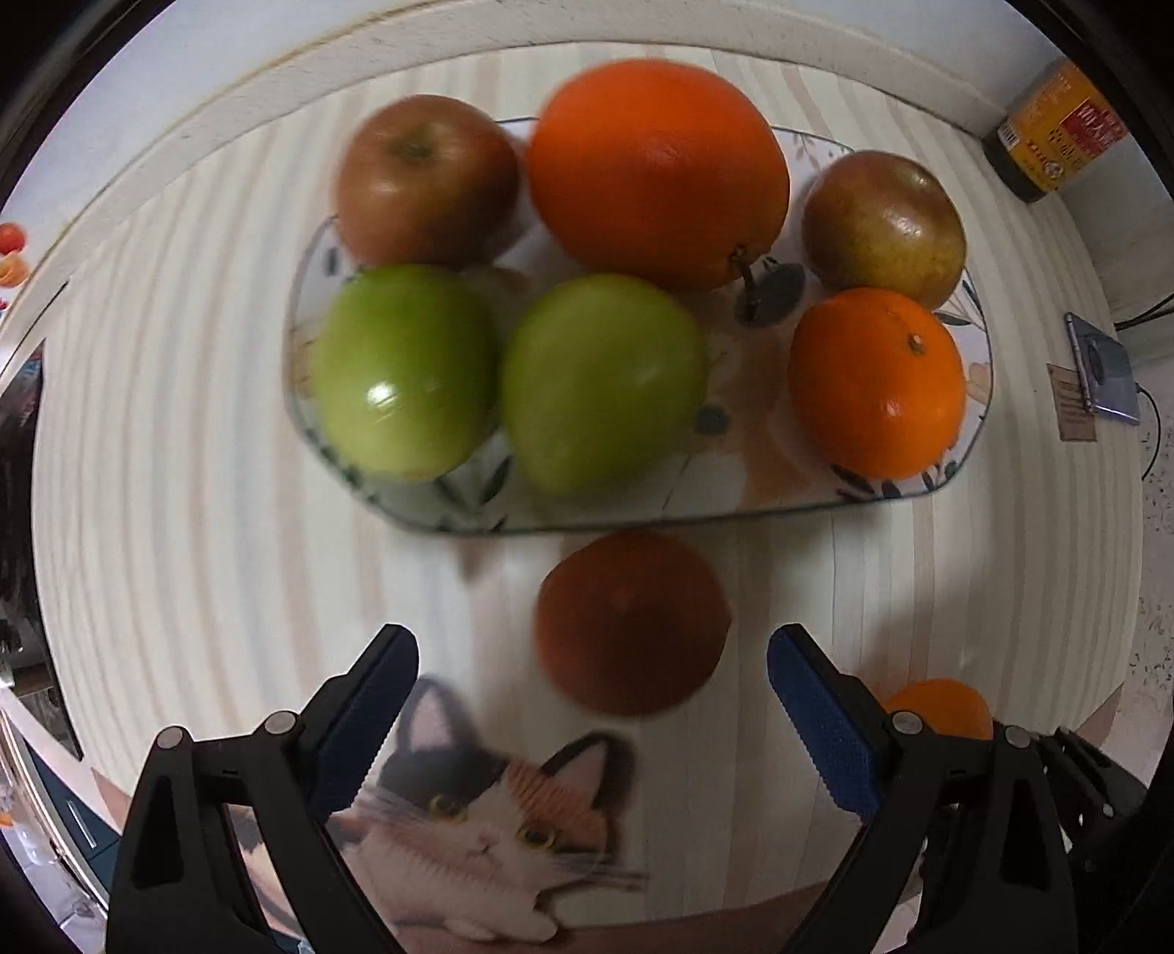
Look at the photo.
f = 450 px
- Can you confirm whether the green apple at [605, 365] is narrower than 4 in? Reply YES or NO.
- YES.
- Seen from the camera, does the green apple have to move closer or farther to get over to the plate at [743, 461]?
- Farther.
